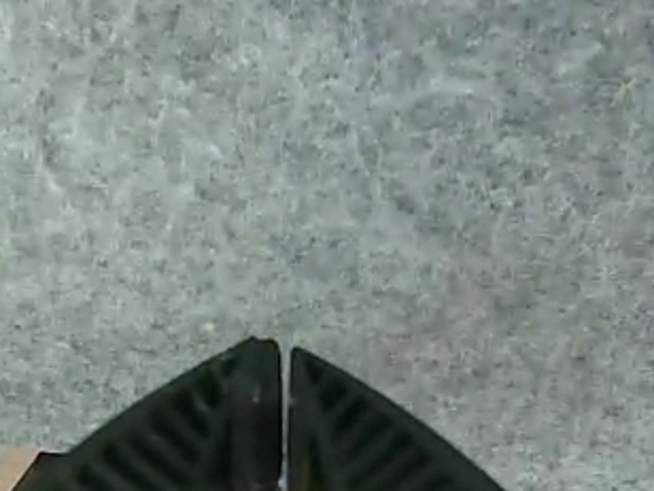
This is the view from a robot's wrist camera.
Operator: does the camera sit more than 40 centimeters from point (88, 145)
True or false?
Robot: false
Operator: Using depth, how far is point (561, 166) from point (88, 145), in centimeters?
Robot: 10.3 centimeters or so.
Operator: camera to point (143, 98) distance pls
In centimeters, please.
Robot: Point (143, 98) sits about 20.2 centimeters away.
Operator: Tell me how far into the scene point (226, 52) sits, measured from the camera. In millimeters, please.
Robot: Estimated at 196 millimeters.
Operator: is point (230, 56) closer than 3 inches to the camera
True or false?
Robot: false
